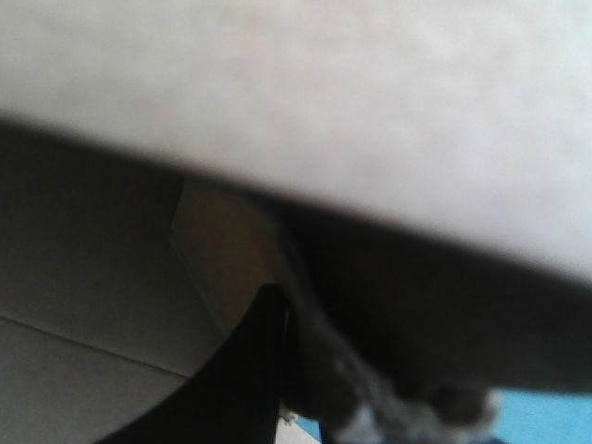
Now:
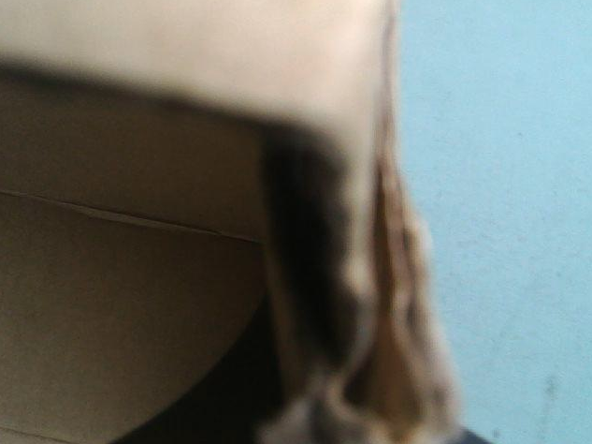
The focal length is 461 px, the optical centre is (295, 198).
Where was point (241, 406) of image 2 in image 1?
on the gripper
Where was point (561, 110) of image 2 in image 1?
out of view
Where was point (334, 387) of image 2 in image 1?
on the gripper
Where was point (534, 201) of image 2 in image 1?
out of view
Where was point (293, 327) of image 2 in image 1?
on the gripper
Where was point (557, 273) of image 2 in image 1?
out of view
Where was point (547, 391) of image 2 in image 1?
out of view
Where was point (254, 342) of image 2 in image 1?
on the gripper
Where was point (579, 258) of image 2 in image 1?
out of view
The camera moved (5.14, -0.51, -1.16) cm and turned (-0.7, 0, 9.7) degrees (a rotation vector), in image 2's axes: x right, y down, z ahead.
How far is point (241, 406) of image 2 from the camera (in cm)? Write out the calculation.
In image 1: it moves with the camera, so can't triangulate
Depth by eye ~ 6.9 cm
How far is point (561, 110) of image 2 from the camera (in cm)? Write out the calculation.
In image 1: out of view, so can't triangulate
Depth by eye ~ 30.1 cm
